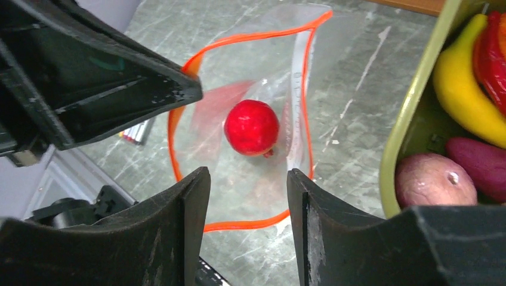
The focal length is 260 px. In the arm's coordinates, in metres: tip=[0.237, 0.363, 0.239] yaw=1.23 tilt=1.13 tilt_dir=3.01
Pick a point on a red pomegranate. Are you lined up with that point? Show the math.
Red pomegranate: pixel (252, 122)
Spot straight below the gripper: (319, 188)
Error right in the picture ≈ -0.063 m
Error up in the picture ≈ 0.077 m
Picture right, in the arm's axes = (cos(yaw), sin(yaw)) = (cos(1.23), sin(1.23)) = (0.334, 0.942)
Picture up, in the arm's axes = (-sin(yaw), cos(yaw)) = (-0.942, 0.334)
Move = error right * picture right + error up * picture up = -0.063 * (0.334, 0.942) + 0.077 * (-0.942, 0.334) = (-0.094, -0.034) m
Goal = tip + move = (0.237, 0.363) + (-0.094, -0.034) = (0.143, 0.329) m
Distance to move = sqrt((-0.094)^2 + (-0.034)^2) = 0.100 m
Lined up (within 0.02 m)? 0.100 >= 0.02, so no
